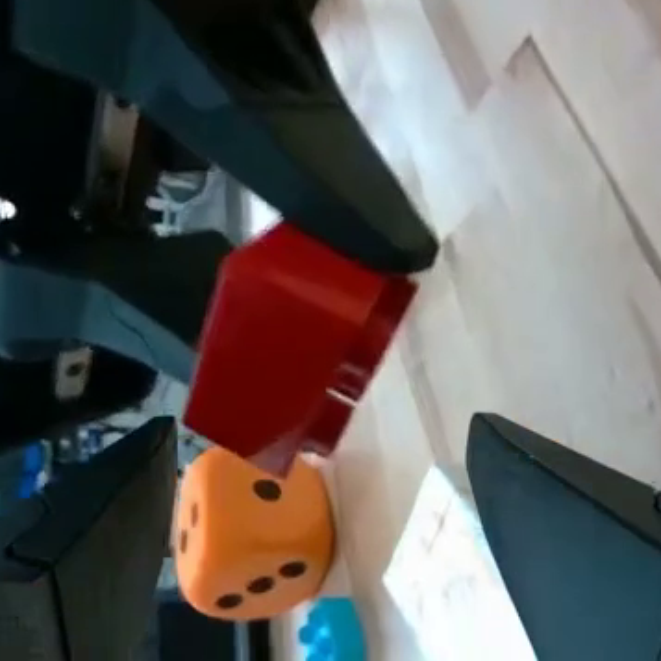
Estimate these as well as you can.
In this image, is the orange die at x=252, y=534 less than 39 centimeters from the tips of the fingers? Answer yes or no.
Yes.
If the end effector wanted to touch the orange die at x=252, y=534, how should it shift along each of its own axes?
Left 2.2 centimeters; down 16.4 centimeters; forward 18.0 centimeters.
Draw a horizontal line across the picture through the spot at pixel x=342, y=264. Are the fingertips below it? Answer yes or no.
Yes.
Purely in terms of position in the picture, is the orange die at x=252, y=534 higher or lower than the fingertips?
Lower.
